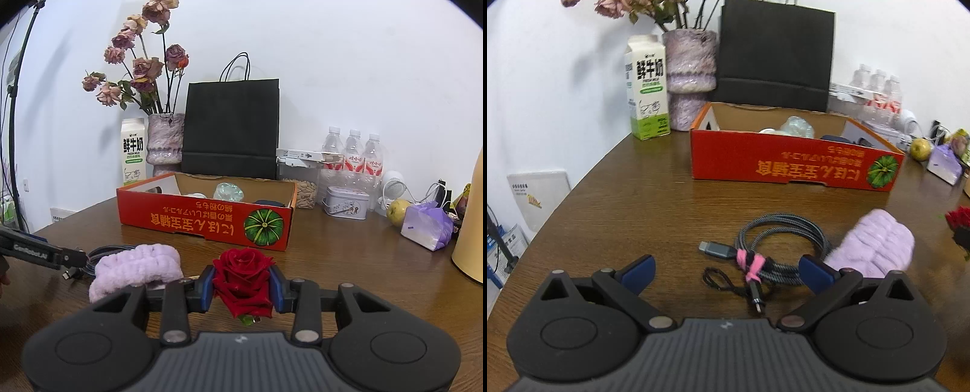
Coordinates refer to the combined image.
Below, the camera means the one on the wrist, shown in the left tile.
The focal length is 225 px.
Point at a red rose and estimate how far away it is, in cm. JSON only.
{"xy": [244, 279], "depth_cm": 11.6}
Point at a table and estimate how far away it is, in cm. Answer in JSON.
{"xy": [362, 271], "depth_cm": 28.2}
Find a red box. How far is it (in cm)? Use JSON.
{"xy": [205, 218], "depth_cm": 34.7}
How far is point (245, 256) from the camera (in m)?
0.13
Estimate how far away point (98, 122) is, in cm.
72.4
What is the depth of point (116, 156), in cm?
75.2
